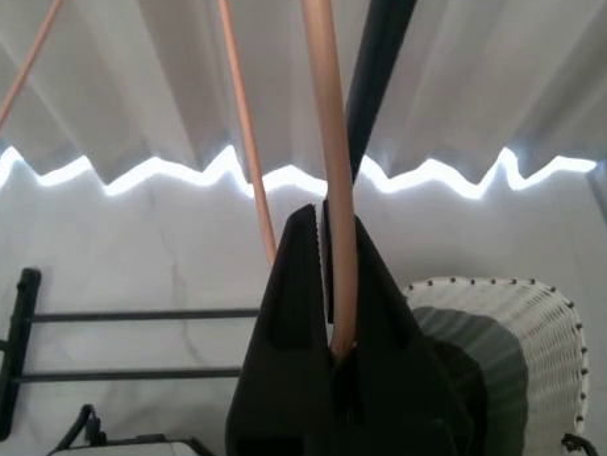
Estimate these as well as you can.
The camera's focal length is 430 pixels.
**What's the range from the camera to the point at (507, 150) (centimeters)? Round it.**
125

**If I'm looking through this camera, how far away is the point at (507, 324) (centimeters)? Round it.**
79

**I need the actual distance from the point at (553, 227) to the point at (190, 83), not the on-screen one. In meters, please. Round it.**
1.05

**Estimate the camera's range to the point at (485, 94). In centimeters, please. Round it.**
101

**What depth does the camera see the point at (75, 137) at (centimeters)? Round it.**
101

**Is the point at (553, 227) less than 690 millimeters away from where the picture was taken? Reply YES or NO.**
NO.

